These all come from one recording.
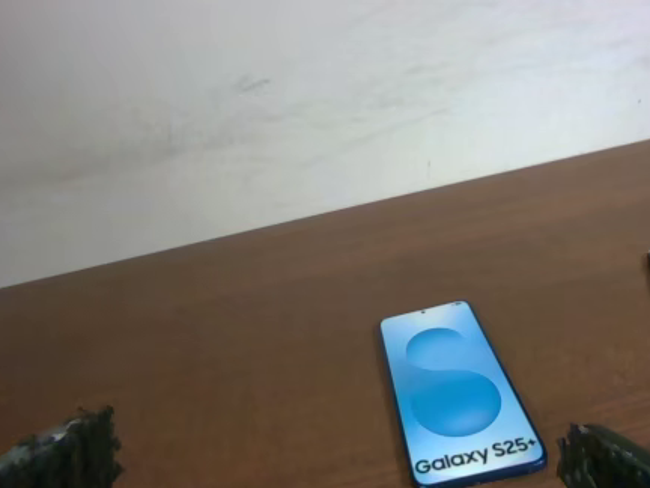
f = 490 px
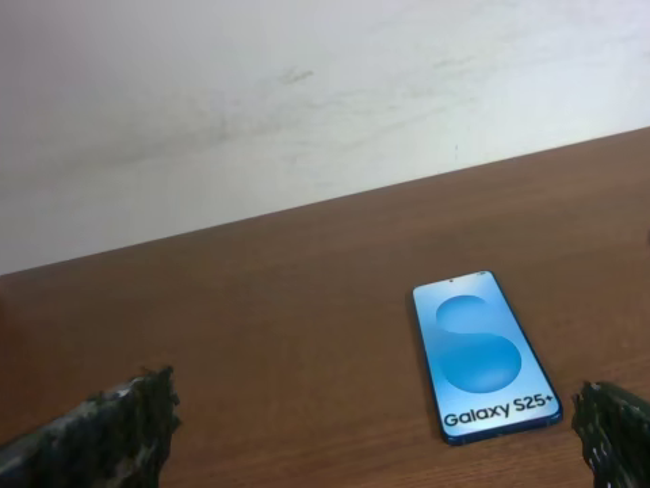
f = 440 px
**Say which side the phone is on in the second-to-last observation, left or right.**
right

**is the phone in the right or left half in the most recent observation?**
right

